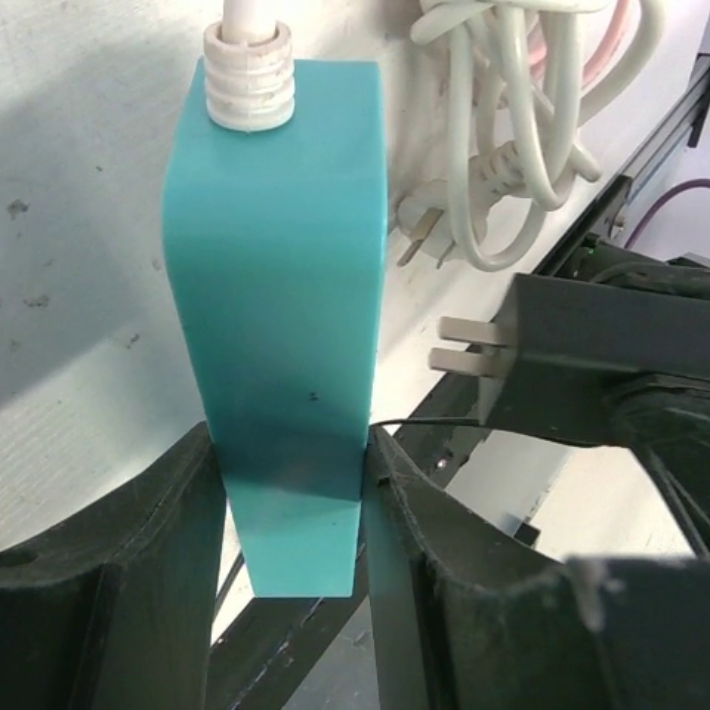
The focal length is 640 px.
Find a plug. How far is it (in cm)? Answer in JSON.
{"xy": [579, 336], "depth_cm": 14.1}
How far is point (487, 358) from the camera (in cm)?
15.7
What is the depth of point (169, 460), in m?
0.12
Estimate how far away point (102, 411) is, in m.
0.17
